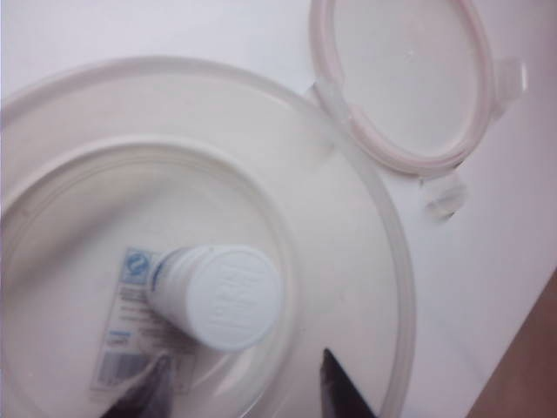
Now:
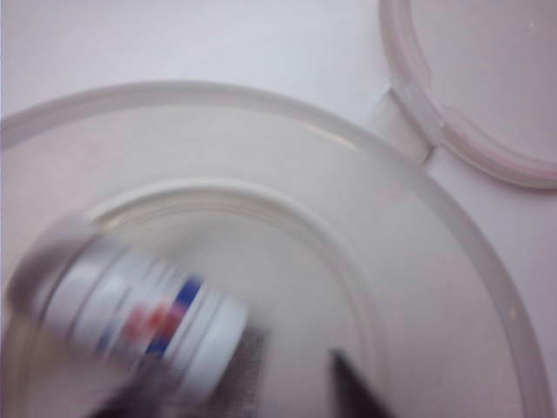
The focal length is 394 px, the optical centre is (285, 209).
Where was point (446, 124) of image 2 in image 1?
[352, 118]
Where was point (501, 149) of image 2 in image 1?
[386, 142]
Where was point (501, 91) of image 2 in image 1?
[389, 99]
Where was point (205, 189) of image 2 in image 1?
[167, 146]
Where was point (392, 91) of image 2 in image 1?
[315, 85]
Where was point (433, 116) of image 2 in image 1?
[344, 110]
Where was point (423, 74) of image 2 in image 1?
[339, 77]
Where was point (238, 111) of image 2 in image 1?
[196, 83]
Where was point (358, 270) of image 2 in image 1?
[284, 222]
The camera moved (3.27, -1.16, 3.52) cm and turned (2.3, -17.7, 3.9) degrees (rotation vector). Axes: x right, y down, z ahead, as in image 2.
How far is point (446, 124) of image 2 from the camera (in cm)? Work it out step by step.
Same point in image 1: (352, 118)
Lens distortion: small
With the camera's turn undone = (352, 118) rotated by (-2.3, 17.7, -3.9) degrees = (481, 117)
Shift in x = 481 - 446 = 35 px
Pixels from centre = 481 - 285 = 196 px
Depth = (focal length · move right - pixels from centre · move ahead) / shift = (394 · 3.27 - 196 · 3.52) / 35 = (1288.38 - 689.92) / 35 = 598.46 / 35 = 17.1 cm
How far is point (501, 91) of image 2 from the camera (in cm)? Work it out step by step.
Same point in image 1: (389, 99)
Lens distortion: small
With the camera's turn undone = (389, 99) rotated by (-2.3, 17.7, -3.9) degrees = (525, 90)
Shift in x = 525 - 501 = 24 px
Pixels from centre = 525 - 285 = 240 px
Depth = (focal length · move right - pixels from centre · move ahead) / shift = (394 · 3.27 - 240 · 3.52) / 24 = (1288.38 - 844.8) / 24 = 443.58 / 24 = 18.5 cm
